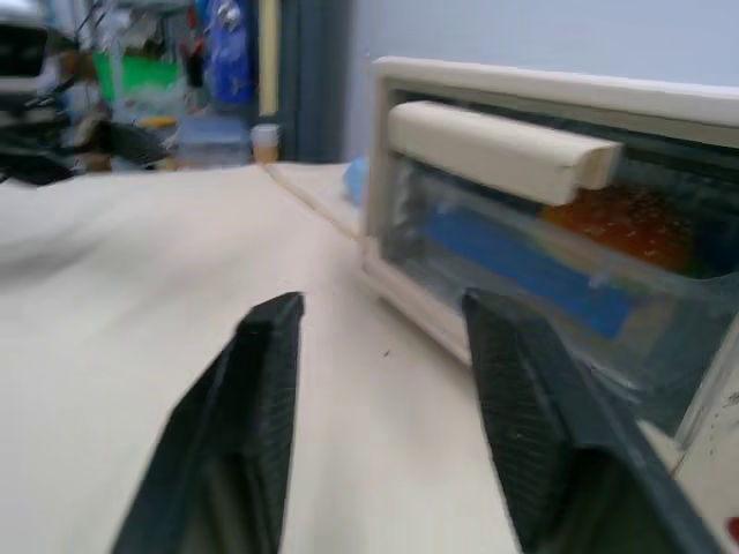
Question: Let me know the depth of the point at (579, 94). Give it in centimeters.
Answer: 20.6 centimeters.

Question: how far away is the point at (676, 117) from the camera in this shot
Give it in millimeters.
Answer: 179 millimeters.

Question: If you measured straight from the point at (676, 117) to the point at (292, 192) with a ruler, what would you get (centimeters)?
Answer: 53.2 centimeters.

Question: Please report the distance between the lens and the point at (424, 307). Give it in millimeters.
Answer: 330 millimeters.

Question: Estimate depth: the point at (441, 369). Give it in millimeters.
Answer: 314 millimeters.

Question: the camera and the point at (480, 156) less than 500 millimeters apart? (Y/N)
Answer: Y.

